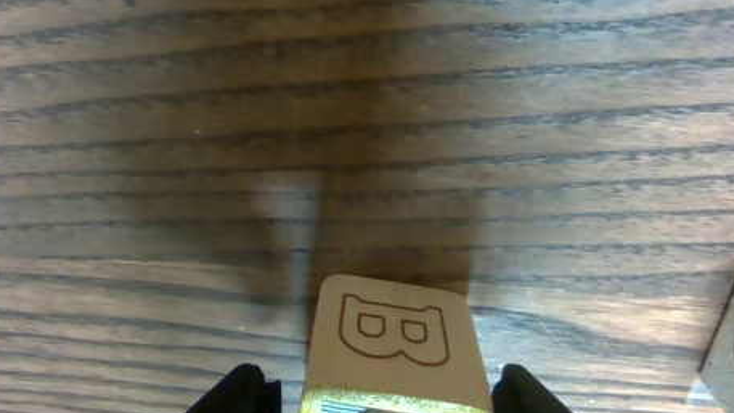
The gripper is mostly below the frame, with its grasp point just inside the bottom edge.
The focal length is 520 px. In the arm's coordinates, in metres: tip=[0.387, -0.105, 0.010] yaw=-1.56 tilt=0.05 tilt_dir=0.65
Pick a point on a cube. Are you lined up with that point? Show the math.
Cube: at (395, 394)
Where the gripper would land: (362, 394)
Offset right in the image ≈ 0.006 m
Offset up in the image ≈ 0.013 m
Image right, in the arm's axes = (cos(yaw), sin(yaw)) = (cos(-1.56), sin(-1.56)) = (0.011, -1.000)
Image up, in the arm's axes = (-sin(yaw), cos(yaw)) = (1.000, 0.011)
Move = offset right × image right + offset up × image up = 0.006 × (0.011, -1.000) + 0.013 × (1.000, 0.011) = (0.013, -0.006) m
Goal = tip + move = (0.387, -0.105) + (0.013, -0.006) = (0.400, -0.111) m
Distance to move = √(0.013² + (-0.006)²) = 0.014 m
Lined up (within 0.02 m)? 0.014 < 0.02, so yes
